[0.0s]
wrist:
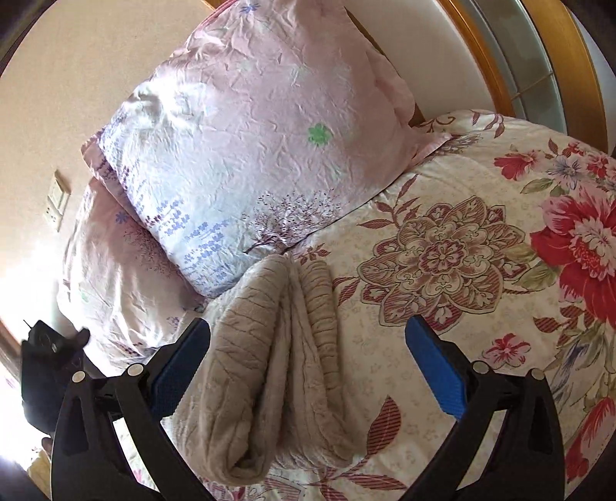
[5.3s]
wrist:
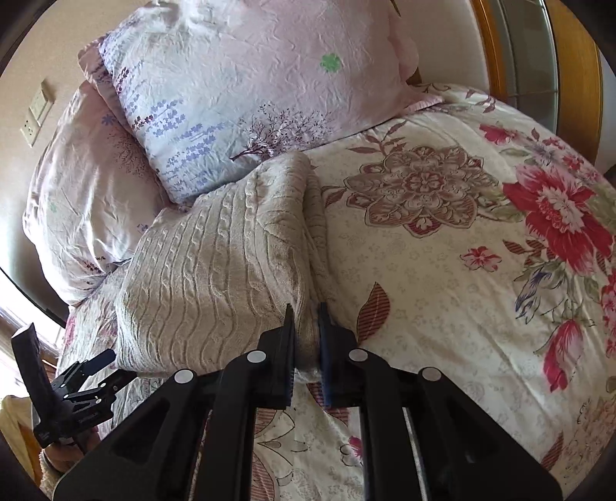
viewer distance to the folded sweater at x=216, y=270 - 168 mm
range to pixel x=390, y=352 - 120 mm
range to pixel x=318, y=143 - 301 mm
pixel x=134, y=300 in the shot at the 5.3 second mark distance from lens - 169 mm
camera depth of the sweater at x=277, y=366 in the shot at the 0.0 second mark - 148 mm
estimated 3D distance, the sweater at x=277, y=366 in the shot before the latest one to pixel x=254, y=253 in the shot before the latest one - 189 mm
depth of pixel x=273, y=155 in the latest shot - 304 mm
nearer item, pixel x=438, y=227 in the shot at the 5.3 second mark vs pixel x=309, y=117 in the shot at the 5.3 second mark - pixel x=438, y=227 in the shot at the 5.3 second mark
